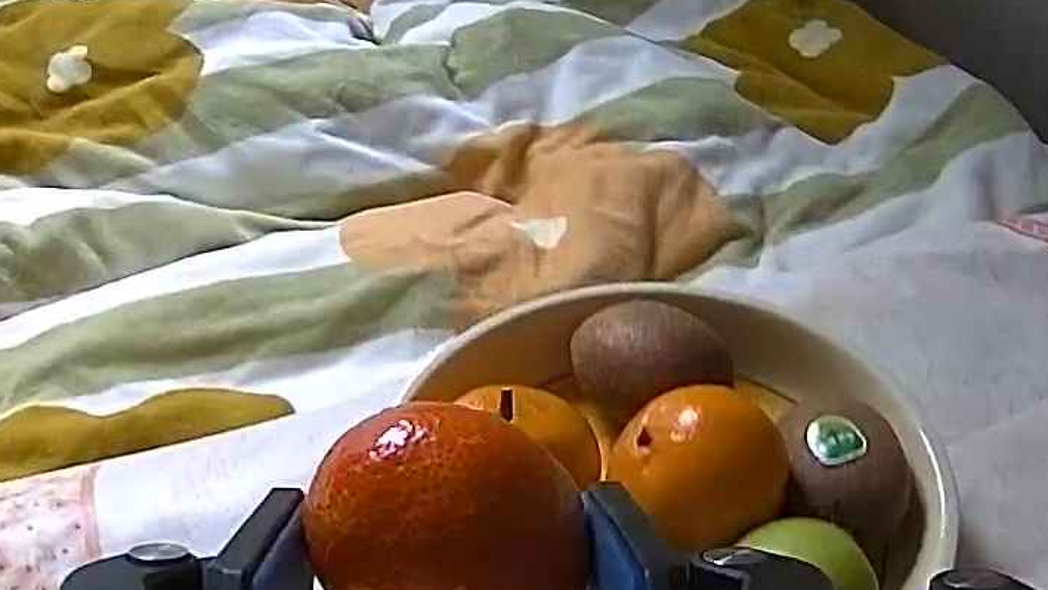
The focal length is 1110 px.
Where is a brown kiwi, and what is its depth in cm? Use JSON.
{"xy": [642, 348], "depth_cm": 39.4}
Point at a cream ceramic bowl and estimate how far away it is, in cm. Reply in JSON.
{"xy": [519, 348], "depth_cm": 42.5}
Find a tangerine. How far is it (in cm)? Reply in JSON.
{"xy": [445, 528], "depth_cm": 12.8}
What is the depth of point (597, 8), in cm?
112.5
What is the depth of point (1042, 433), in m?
0.40
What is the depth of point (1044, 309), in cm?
45.9
